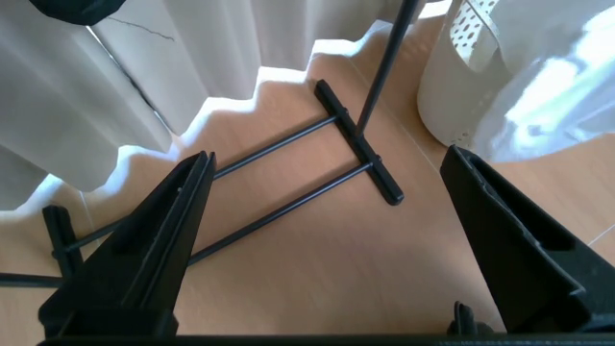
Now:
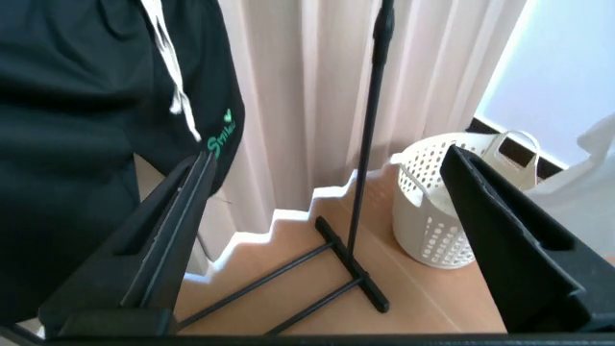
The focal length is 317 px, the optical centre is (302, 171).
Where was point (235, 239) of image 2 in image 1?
[208, 106]
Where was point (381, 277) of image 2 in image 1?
[396, 162]
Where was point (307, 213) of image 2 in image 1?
[304, 74]
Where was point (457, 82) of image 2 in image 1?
out of view
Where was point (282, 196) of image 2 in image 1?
[270, 50]
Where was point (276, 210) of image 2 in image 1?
[261, 69]
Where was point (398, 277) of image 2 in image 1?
[417, 163]
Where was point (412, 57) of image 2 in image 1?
out of view
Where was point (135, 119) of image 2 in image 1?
out of view
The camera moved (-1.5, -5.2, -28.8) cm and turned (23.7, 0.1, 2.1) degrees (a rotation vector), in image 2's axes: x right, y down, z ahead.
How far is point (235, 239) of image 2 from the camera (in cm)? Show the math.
Match in image 1: (208, 106)
Lens distortion: small
With the camera's turn undone = (208, 106) rotated by (-23.7, -0.1, -2.1) degrees = (207, 243)
Parallax in x = 207 - 235 = -28 px
Pixels from centre = 207 - 302 = -95 px
Depth = (focal length * move right - pixels from centre * move ahead) / parallax = (317 * (-1.5) - (-95) * (-28.8)) / (-28) = (-475.5 - 2736) / (-28) = -3211.5 / (-28) = 114.7 cm
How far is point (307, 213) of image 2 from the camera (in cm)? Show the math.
Match in image 1: (304, 74)
Lens distortion: small
With the camera's turn undone = (304, 74) rotated by (-23.7, -0.1, -2.1) degrees = (302, 208)
Parallax in x = 302 - 307 = -5 px, too small to triangulate
Depth: about 125.5 cm
